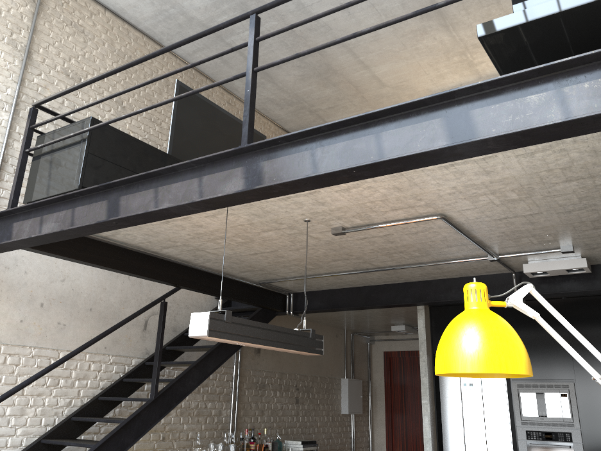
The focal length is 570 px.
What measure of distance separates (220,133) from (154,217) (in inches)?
91.5

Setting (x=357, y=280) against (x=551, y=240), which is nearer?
(x=551, y=240)

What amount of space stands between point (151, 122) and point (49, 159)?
103 inches

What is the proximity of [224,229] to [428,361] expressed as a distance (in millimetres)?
3366

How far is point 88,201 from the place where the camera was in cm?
342

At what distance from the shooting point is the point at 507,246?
14.1 ft

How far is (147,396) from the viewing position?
5845mm

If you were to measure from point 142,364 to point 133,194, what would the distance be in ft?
9.37

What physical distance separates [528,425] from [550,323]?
1.03 m

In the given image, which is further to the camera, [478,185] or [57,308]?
[57,308]

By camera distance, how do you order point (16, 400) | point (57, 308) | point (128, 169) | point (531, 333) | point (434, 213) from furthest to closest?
1. point (531, 333)
2. point (57, 308)
3. point (16, 400)
4. point (128, 169)
5. point (434, 213)

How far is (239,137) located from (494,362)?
4576 millimetres

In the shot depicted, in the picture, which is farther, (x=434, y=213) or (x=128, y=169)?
(x=128, y=169)

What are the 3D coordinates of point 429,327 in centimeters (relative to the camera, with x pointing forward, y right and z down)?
(657, 147, 115)

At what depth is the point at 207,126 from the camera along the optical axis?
16.7 ft

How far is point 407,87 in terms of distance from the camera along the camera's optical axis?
293 inches

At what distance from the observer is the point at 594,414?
18.1 ft

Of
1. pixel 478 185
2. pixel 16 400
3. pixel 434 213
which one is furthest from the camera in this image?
pixel 16 400

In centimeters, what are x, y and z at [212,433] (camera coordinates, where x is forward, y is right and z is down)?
(656, -99, 232)

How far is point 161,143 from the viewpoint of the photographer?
21.2 feet

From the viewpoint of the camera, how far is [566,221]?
3675 mm

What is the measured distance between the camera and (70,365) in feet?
16.9

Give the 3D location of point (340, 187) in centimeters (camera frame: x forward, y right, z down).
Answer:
(319, 23, -21)
